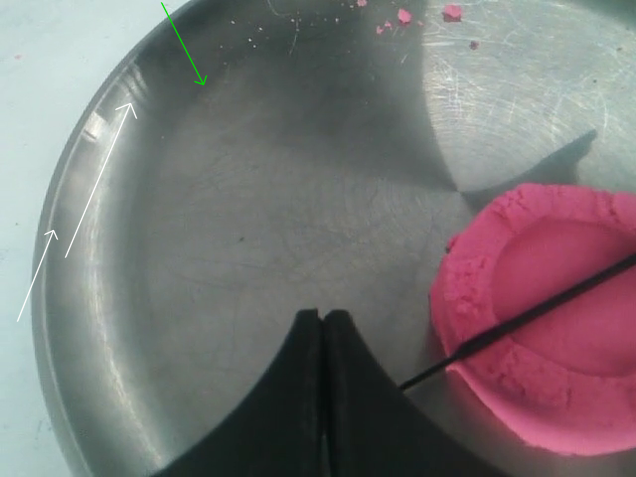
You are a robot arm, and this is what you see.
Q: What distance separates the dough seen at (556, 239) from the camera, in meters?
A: About 0.133 metres
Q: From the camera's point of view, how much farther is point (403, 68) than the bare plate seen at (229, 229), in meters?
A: About 0.029 metres
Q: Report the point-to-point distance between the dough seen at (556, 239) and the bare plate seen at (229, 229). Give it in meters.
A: About 0.099 metres
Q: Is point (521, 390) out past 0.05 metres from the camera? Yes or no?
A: Yes
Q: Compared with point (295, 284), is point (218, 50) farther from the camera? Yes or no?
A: Yes
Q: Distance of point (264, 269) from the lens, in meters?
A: About 0.154 metres
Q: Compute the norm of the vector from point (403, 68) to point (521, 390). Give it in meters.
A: About 0.125 metres
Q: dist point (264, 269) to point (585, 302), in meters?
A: About 0.090 metres
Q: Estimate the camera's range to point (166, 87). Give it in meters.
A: About 0.188 metres
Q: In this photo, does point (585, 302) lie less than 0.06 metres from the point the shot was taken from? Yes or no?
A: No
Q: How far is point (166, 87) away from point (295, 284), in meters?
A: About 0.094 metres
